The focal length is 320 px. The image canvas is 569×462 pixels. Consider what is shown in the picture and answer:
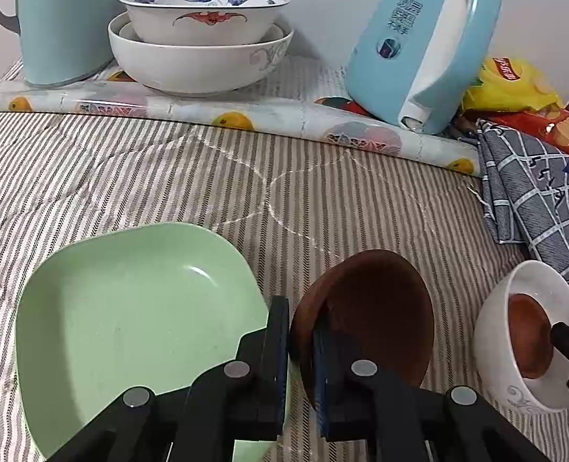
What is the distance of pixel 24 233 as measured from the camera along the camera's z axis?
192 millimetres

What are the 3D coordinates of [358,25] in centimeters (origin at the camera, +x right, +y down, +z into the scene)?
(10.0, -28.5, 37.4)

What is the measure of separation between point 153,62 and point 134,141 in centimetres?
7.3

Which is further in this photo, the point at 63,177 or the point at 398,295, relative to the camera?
the point at 63,177

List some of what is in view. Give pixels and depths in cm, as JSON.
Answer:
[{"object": "green plate", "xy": [129, 321], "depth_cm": 17.0}]

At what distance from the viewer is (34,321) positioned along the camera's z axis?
138 mm

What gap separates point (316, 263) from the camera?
0.232m

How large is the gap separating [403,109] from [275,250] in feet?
0.693

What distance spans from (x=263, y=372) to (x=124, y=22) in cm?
35.7

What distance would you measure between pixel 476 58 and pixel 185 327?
29.8 cm

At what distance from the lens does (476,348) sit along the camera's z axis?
194 millimetres

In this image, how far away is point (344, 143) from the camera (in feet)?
0.983

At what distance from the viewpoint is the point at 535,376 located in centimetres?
17.9

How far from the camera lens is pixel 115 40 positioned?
22.3cm

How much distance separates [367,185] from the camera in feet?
0.945

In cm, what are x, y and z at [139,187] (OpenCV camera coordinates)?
(-11.6, -3.4, 23.8)

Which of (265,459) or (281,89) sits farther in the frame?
(281,89)

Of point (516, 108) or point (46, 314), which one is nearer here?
point (46, 314)
